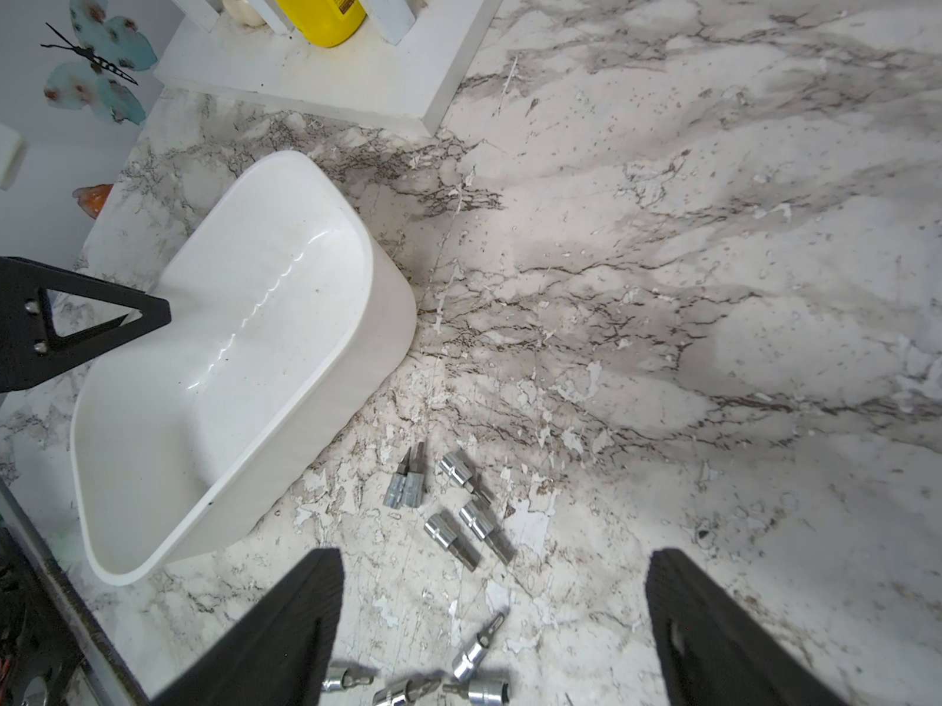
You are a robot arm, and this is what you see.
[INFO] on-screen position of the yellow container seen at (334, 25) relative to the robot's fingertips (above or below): above
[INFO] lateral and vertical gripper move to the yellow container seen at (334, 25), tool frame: left: 12.5 centimetres / up: 16.5 centimetres
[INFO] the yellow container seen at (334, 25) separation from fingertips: 39.2 centimetres
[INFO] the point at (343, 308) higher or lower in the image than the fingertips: higher
